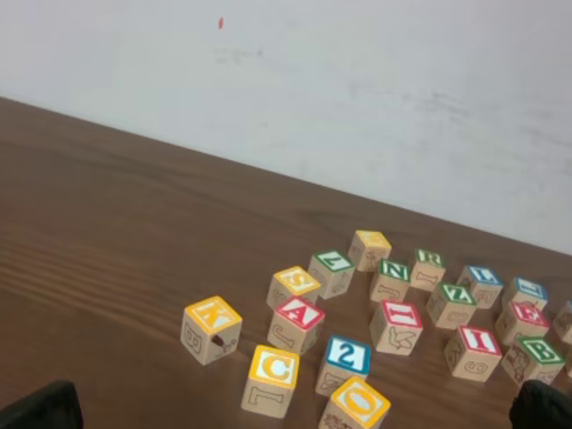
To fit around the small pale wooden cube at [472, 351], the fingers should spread 4.2 centimeters.
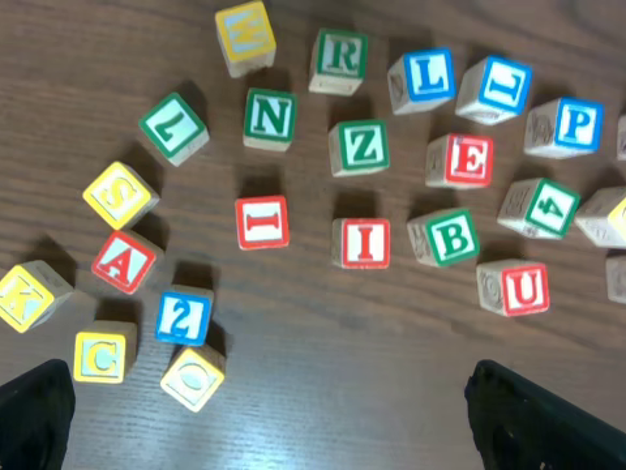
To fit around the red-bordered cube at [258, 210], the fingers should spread 3.1 centimeters.
